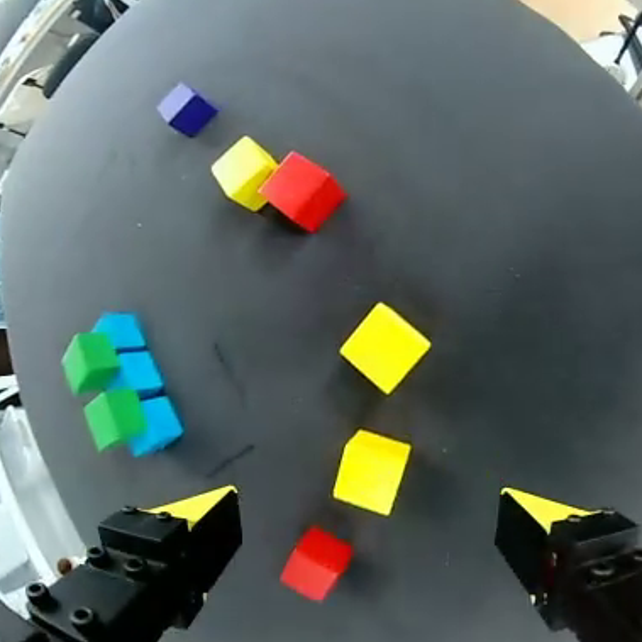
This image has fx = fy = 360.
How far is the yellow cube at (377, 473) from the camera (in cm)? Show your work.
Real size: about 3.0 cm
Edge pixels: (341, 461), (400, 481)
Apparent size = sqrt((400 - 341)^2 + (481 - 461)^2) = 62 px
Depth = focal length * real size / apparent size = 360 * 3.0 / 62 = 17.4 cm
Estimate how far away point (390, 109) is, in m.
0.178
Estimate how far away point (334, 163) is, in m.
0.189
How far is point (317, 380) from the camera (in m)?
0.200
